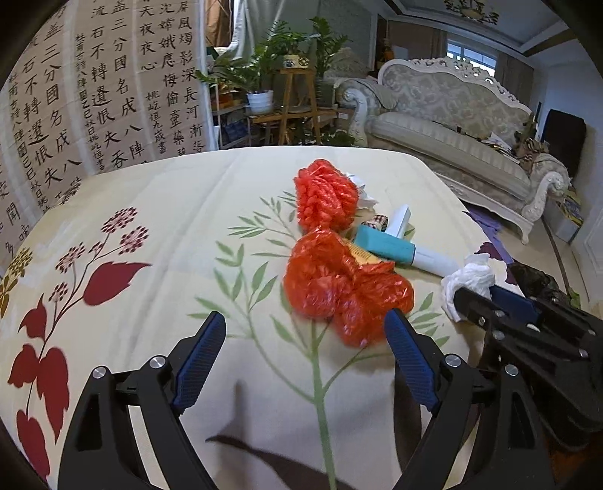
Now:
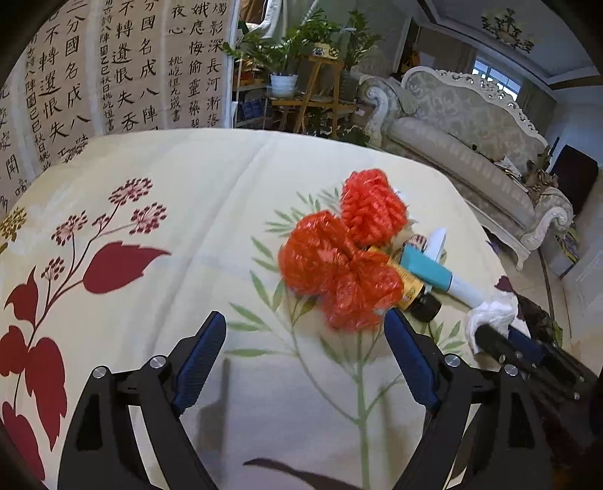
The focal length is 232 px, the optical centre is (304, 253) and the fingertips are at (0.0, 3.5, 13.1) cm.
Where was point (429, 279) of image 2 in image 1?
[390, 255]
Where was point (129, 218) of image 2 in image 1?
[118, 242]
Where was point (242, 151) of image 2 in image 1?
[213, 170]
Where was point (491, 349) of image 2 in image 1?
[467, 312]
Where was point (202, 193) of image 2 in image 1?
[178, 212]
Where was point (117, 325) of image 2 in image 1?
[109, 328]
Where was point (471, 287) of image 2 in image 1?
[442, 257]
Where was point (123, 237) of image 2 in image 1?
[114, 257]
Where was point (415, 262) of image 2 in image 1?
[374, 241]
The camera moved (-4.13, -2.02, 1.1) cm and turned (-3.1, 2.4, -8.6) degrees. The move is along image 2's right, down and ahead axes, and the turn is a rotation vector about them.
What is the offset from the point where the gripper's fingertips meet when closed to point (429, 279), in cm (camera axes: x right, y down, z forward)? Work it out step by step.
Same point in image 1: (390, 255)
Lens distortion: too large to triangulate
Depth by eye ≈ 16.6 cm
Right of the camera ≈ 10.0 cm
Down from the camera ≈ 2.1 cm
From the fingertips = (right, down, depth) − fingertips = (10.0, 2.1, 16.6) − (0.0, 3.5, 13.1) = (10.0, -1.4, 3.5) cm
Between the fingers? no
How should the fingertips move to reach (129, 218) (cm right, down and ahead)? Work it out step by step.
Same point in image 1: (118, 242)
Lens distortion: too large to triangulate
Depth by eye ≈ 17.3 cm
Right of the camera ≈ -16.8 cm
Down from the camera ≈ -3.3 cm
From the fingertips = (right, down, depth) − fingertips = (-16.8, -3.3, 17.3) − (0.0, 3.5, 13.1) = (-16.8, -6.8, 4.2) cm
Between the fingers? no
